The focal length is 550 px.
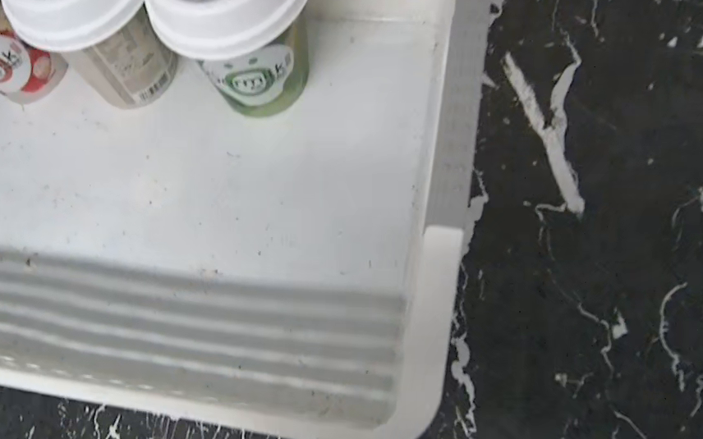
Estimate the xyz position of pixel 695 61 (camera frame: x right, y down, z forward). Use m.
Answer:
(0.147, -0.062, 0.277)

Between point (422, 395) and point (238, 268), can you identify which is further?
point (238, 268)

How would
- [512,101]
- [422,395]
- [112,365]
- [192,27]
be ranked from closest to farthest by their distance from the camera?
[422,395] → [192,27] → [112,365] → [512,101]

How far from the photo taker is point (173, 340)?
25.0cm

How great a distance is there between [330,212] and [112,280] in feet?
0.375

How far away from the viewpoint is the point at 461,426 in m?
0.231

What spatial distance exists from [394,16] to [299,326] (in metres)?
0.155

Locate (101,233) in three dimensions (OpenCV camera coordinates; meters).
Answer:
(-0.131, 0.007, 0.273)

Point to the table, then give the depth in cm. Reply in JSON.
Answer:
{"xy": [698, 299], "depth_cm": 24.1}

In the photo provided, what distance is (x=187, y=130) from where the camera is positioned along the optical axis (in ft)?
0.949

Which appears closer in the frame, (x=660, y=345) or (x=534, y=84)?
(x=660, y=345)

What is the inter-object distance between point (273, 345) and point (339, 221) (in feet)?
0.205

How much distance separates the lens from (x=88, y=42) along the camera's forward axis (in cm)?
23.4

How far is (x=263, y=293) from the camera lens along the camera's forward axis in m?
0.255

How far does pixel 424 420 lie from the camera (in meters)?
0.153

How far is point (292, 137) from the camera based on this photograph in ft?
0.926

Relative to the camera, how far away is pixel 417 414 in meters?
0.154

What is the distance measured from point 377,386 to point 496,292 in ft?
0.210
